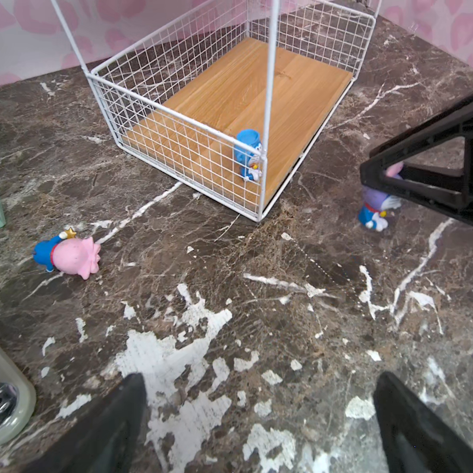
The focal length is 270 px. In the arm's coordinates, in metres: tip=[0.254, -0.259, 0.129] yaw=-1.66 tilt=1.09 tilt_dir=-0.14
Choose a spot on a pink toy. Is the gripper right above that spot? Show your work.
Pink toy: pixel (75, 256)
Where the gripper would land: (243, 409)
Error right in the image ≈ -0.144 m
Error up in the image ≈ 0.101 m
Image right, in the arm's axes = (cos(yaw), sin(yaw)) = (cos(-1.66), sin(-1.66)) = (-0.089, -0.996)
Image up, in the arm's axes = (-sin(yaw), cos(yaw)) = (0.996, -0.089)
Move = error right × image right + error up × image up = -0.144 × (-0.089, -0.996) + 0.101 × (0.996, -0.089) = (0.113, 0.134) m
New position = tip + move = (0.254, -0.259) + (0.113, 0.134) = (0.367, -0.125) m
Length of the move = √(0.113² + 0.134²) = 0.175 m
Lined up (within 0.02 m)? 0.175 ≥ 0.02, so no
